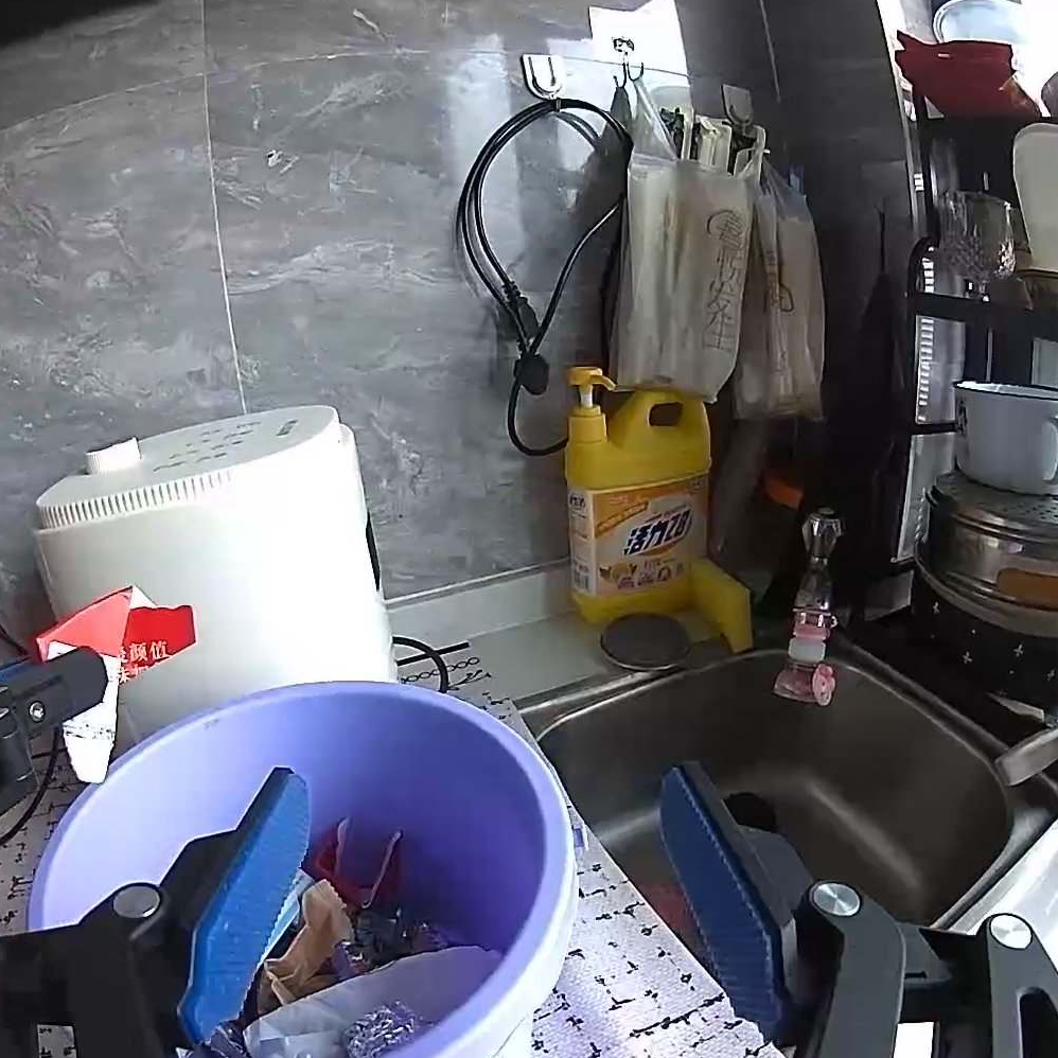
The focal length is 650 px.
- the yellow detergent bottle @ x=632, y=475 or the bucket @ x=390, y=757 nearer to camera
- The bucket.
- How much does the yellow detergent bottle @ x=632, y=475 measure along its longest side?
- 8.2 inches.
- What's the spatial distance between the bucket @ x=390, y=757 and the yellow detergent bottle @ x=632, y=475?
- 14.6 inches.
